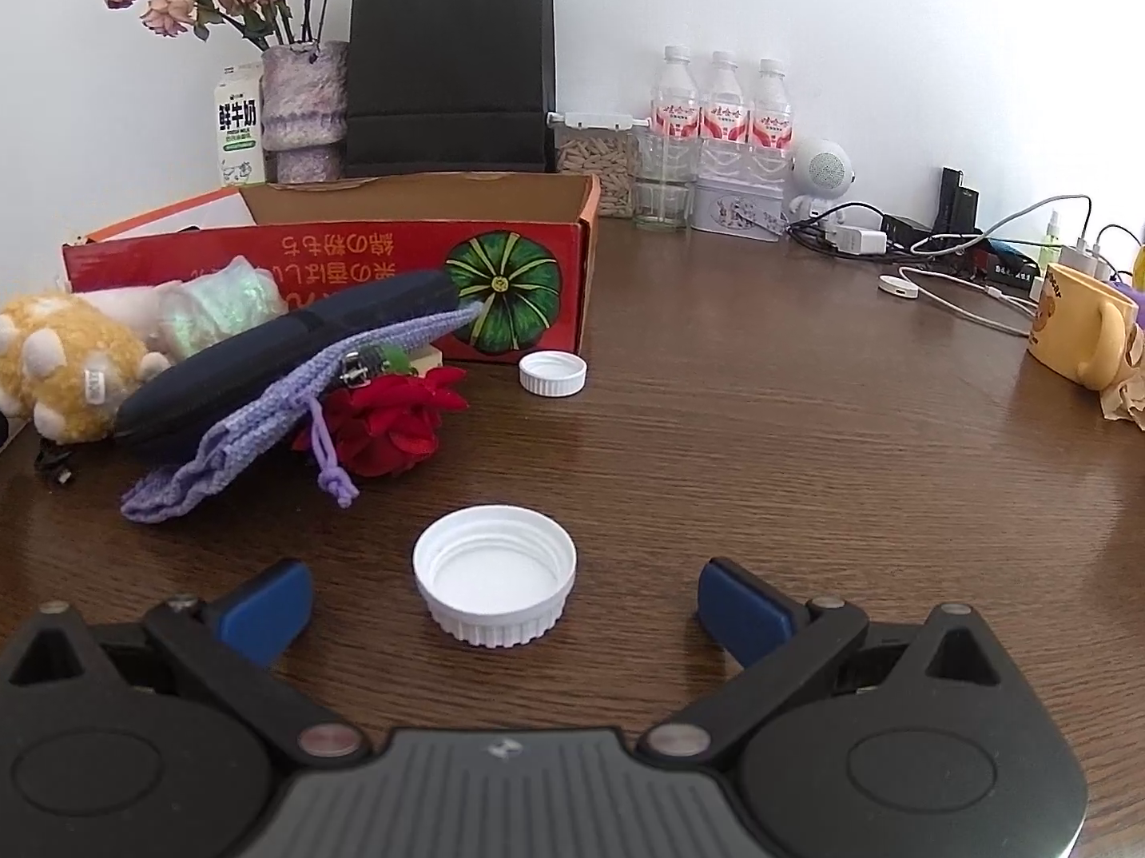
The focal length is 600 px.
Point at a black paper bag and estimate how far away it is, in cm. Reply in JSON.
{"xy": [450, 81], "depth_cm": 62.1}
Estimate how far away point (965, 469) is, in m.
0.21
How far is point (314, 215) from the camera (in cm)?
48.9
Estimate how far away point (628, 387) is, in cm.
26.8
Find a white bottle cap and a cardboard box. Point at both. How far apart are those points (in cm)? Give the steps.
White bottle cap: at (494, 571), depth: about 14.8 cm
Cardboard box: at (512, 239), depth: about 25.4 cm
Gap in the image plane: about 11.9 cm
Depth gap = 25.4 - 14.8 = 10.6 cm
Total distance = sqrt(gap in the image plane^2 + depth gap^2) = sqrt(11.9^2 + 10.6^2) = 15.9 cm
